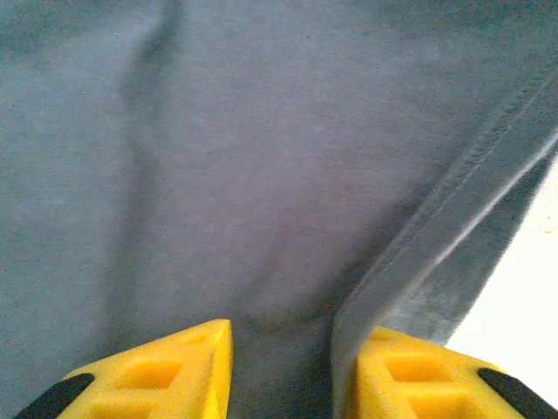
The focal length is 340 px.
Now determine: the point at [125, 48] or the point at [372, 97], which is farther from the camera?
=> the point at [372, 97]
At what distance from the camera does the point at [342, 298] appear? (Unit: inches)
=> about 4.3in
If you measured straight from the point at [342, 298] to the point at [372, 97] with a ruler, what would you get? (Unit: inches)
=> about 3.3in
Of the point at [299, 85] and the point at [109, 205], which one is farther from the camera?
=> the point at [299, 85]
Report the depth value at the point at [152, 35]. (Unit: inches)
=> about 4.8in
